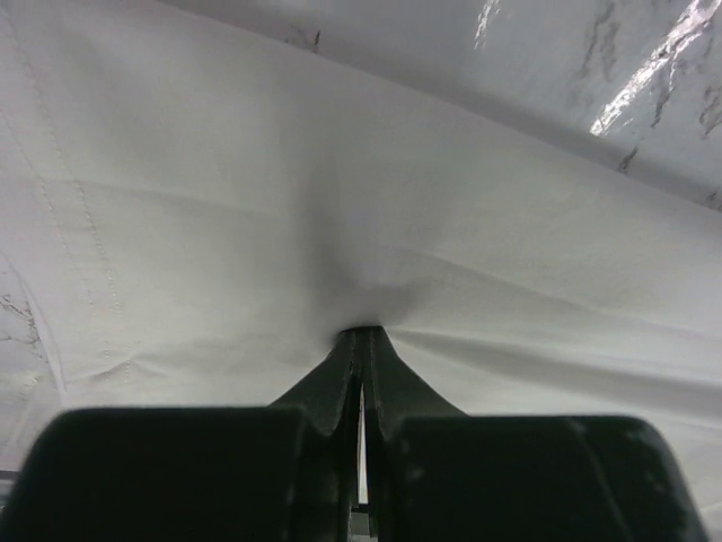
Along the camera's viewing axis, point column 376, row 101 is 3.3 in out.
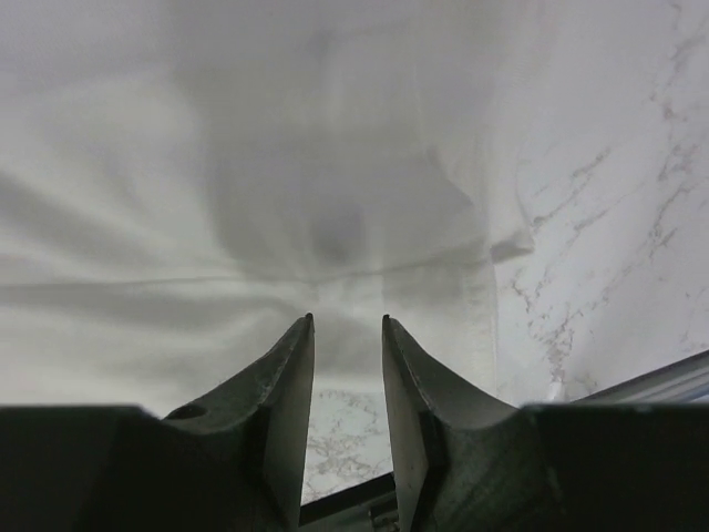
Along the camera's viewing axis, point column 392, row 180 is 5.7 in out.
